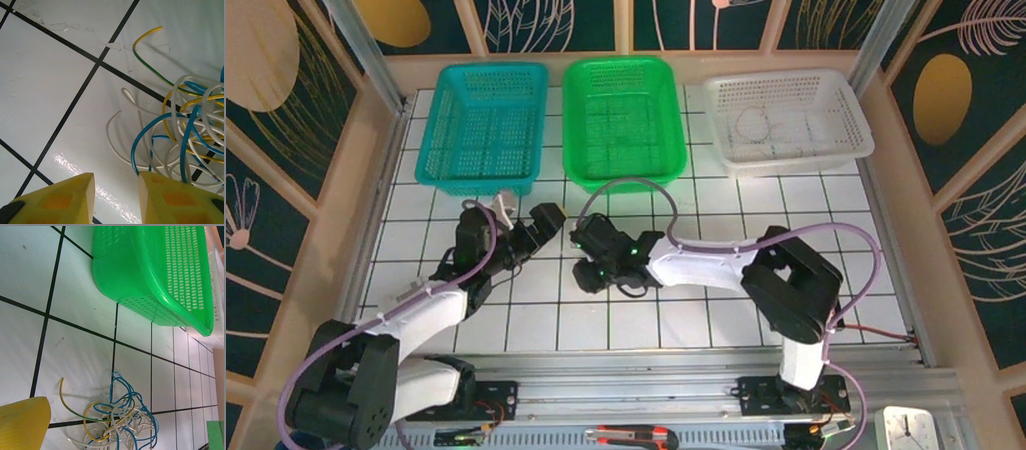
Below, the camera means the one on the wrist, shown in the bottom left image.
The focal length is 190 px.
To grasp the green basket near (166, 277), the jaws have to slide right.
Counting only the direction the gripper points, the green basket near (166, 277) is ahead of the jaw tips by 355 millimetres.
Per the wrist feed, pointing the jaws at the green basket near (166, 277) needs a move up.
